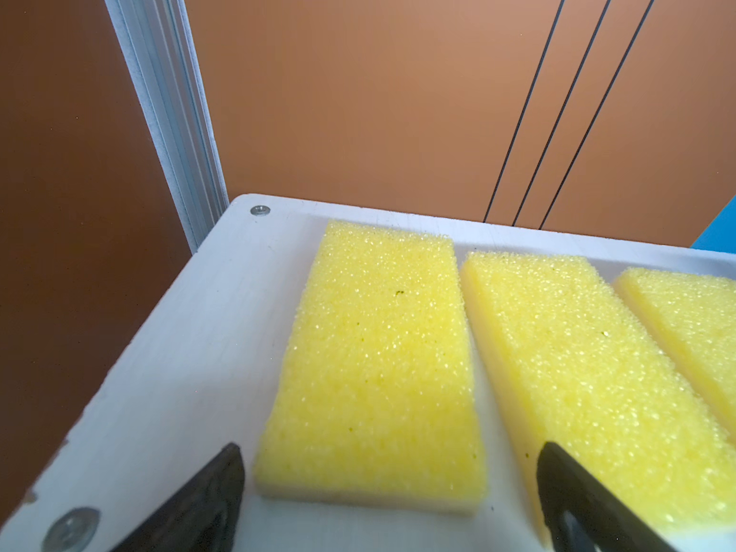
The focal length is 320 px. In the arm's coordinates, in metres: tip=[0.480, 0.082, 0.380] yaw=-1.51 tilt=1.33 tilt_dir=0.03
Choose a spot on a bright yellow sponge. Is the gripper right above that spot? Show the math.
Bright yellow sponge: pixel (370, 436)
Where the gripper would land: (389, 464)
Error right in the image ≈ -0.006 m
Error up in the image ≈ 0.006 m
Image right, in the arm's axes = (cos(yaw), sin(yaw)) = (cos(-1.51), sin(-1.51)) = (0.061, -0.998)
Image up, in the arm's axes = (-sin(yaw), cos(yaw)) = (0.998, 0.061)
Move = error right * image right + error up * image up = -0.006 * (0.061, -0.998) + 0.006 * (0.998, 0.061) = (0.006, 0.006) m
Target = tip + move = (0.480, 0.082) + (0.006, 0.006) = (0.486, 0.088) m
Length of the move = sqrt(0.006^2 + 0.006^2) = 0.008 m
Lined up (within 0.02 m)? 0.008 < 0.02, so yes
